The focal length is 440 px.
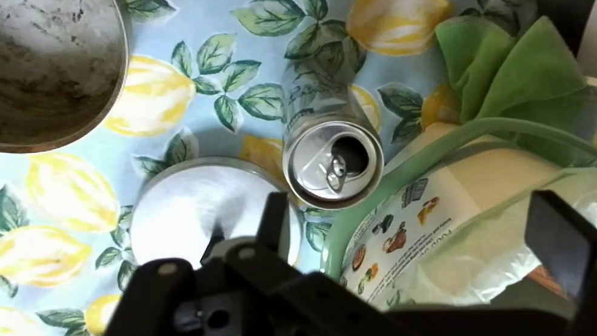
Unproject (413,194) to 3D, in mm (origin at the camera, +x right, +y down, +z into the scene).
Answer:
(85, 20, 322)

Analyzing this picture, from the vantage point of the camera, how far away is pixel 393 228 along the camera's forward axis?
1.039 ft

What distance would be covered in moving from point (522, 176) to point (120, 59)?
0.995ft

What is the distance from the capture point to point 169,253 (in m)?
0.413

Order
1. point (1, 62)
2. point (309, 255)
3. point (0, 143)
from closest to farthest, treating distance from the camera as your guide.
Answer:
point (0, 143), point (1, 62), point (309, 255)

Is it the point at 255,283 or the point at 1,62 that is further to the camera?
the point at 1,62

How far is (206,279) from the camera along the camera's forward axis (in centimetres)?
11.5

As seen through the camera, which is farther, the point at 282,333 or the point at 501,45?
the point at 501,45

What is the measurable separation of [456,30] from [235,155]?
0.700ft

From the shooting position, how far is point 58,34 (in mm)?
348

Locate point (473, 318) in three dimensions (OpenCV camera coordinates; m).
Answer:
(0.037, 0.032, 0.092)

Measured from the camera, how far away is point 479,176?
285mm

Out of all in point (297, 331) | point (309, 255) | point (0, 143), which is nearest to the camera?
point (297, 331)

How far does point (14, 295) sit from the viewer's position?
0.452 metres

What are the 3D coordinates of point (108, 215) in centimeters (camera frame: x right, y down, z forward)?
(-17.2, 4.2, 41.9)

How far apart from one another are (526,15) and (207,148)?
293 millimetres

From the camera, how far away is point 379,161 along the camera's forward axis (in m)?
0.239

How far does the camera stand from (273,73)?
1.205 ft

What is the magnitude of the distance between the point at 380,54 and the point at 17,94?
29.2 centimetres

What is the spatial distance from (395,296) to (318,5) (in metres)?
0.226

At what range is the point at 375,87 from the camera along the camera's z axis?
1.235 ft

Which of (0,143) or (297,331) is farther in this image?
(0,143)

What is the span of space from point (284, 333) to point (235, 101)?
298 mm
